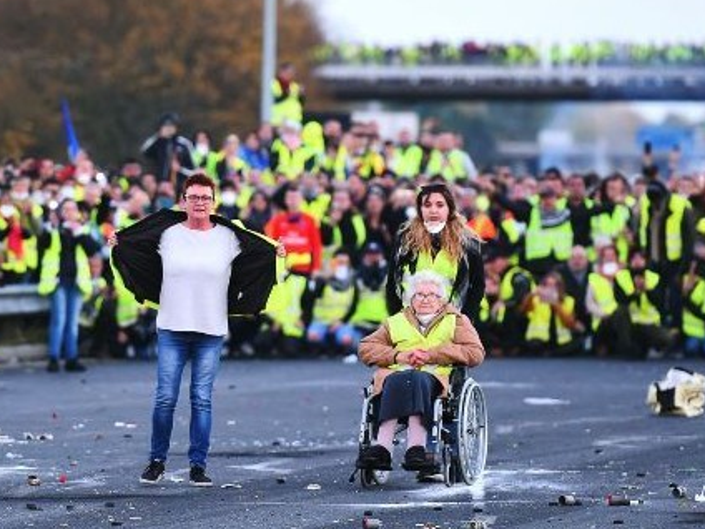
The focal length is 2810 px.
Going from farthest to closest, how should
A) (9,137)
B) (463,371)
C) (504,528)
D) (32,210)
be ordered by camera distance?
(9,137) > (32,210) > (463,371) > (504,528)

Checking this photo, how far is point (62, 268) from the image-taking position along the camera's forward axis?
28.1 m

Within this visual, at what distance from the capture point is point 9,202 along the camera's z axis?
29441mm

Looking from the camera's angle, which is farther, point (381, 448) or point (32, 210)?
point (32, 210)

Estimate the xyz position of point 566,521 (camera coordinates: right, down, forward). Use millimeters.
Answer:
(1090, 1311, 14378)

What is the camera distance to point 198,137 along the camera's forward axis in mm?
34561

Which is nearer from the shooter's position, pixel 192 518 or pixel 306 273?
pixel 192 518

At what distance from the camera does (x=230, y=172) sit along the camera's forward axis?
33414 mm

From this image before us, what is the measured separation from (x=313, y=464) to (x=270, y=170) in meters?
17.5

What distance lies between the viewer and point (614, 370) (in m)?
28.8

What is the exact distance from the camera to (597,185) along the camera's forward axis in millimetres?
33559

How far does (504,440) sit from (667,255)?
1209cm

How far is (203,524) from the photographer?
14084 mm

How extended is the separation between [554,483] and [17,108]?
5816cm

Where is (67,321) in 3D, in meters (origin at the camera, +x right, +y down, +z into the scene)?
(-2.87, 0.58, 28.24)

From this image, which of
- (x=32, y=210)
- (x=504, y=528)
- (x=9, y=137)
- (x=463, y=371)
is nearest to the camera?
(x=504, y=528)

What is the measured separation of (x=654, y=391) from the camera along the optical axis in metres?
22.3

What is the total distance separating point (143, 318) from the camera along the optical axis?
29781mm

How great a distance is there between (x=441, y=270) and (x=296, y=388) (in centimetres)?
851

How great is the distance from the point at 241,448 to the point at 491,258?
43.4 ft

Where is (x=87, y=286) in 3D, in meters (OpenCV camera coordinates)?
(-2.68, 0.23, 28.35)

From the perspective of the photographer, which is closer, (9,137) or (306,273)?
(306,273)

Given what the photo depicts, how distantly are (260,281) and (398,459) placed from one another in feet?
5.66
